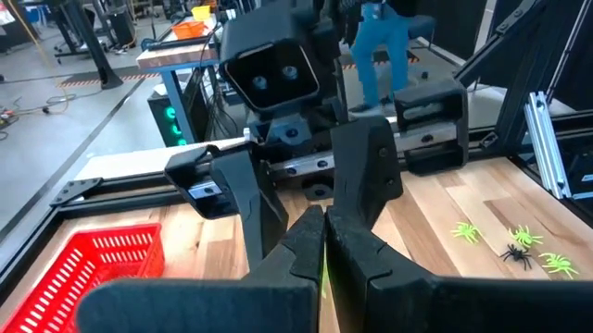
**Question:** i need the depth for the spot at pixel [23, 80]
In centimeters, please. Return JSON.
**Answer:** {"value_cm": 415.7}

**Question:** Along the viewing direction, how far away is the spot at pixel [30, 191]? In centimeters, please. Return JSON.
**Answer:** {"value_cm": 206.0}

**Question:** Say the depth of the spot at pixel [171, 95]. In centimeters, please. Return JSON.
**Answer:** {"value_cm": 144.6}

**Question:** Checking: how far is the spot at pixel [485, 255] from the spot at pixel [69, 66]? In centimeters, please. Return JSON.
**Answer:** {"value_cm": 588.8}

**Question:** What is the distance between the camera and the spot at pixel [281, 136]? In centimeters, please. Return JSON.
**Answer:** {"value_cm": 17.4}

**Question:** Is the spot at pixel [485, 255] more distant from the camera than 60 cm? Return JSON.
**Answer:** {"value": false}

